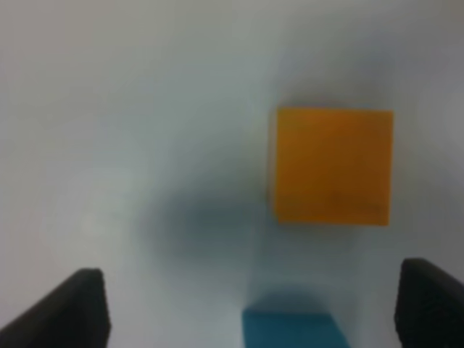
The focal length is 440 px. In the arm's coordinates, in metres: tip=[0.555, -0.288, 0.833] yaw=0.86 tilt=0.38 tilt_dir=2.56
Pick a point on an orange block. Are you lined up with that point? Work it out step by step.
Orange block: pixel (333, 167)
Where the gripper would land: (241, 239)
Error right in the picture ≈ 0.031 m
Error up in the picture ≈ 0.032 m
Picture right, in the arm's axes = (cos(yaw), sin(yaw)) = (cos(0.86), sin(0.86)) = (0.652, 0.758)
Picture up, in the arm's axes = (-sin(yaw), cos(yaw)) = (-0.758, 0.652)
Move = error right × picture right + error up × picture up = 0.031 × (0.652, 0.758) + 0.032 × (-0.758, 0.652) = (-0.004, 0.044) m
Goal = tip + move = (0.555, -0.288) + (-0.004, 0.044) = (0.551, -0.244) m
Distance to move = √((-0.004)² + 0.044²) = 0.044 m
Lined up (within 0.02 m)? 0.044 ≥ 0.02, so no
